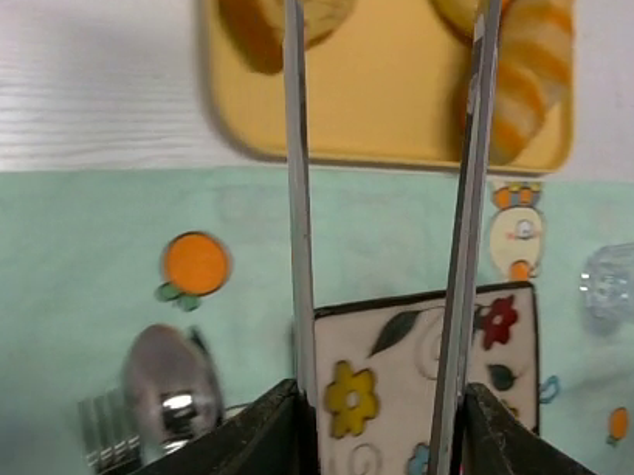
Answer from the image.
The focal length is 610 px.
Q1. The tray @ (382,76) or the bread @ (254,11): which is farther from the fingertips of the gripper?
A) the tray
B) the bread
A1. A)

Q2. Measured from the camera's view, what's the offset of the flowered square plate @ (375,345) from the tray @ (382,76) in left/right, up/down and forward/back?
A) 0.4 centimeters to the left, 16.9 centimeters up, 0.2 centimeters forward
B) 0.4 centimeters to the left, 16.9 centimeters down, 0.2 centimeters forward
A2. B)

